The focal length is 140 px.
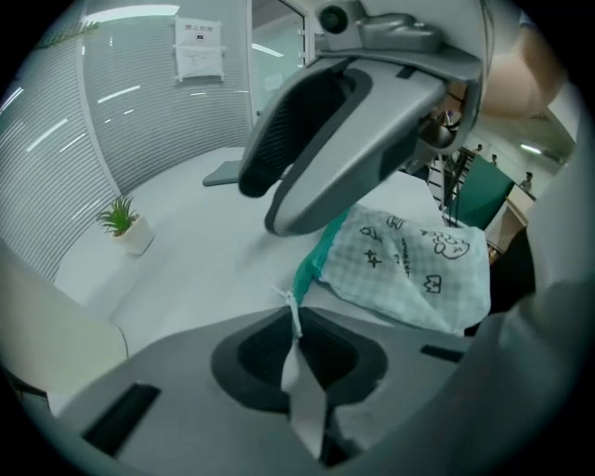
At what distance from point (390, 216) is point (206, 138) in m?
1.137

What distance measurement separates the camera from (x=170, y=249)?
6.24 inches

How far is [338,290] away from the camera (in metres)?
0.114

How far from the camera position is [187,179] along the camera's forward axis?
1.131 ft

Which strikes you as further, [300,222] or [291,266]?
[291,266]

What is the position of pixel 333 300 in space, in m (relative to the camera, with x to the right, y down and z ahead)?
(0.033, 0.055, 0.114)

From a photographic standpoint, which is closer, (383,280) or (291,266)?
(383,280)

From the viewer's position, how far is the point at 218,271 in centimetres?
13.7

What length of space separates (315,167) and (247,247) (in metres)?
0.127

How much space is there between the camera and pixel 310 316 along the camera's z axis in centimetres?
7.3

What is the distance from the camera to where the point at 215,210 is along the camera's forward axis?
218 millimetres

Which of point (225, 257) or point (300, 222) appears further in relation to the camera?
point (225, 257)

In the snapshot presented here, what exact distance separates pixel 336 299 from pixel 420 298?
70 mm

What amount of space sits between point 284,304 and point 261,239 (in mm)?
85

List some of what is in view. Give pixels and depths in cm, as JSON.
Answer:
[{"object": "mint checked fabric pouch", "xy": [417, 265], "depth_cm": 10.2}]

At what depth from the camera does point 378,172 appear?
5.8cm

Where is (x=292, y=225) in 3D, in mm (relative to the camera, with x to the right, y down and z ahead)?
(-2, -7, 73)

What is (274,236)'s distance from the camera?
17.1cm
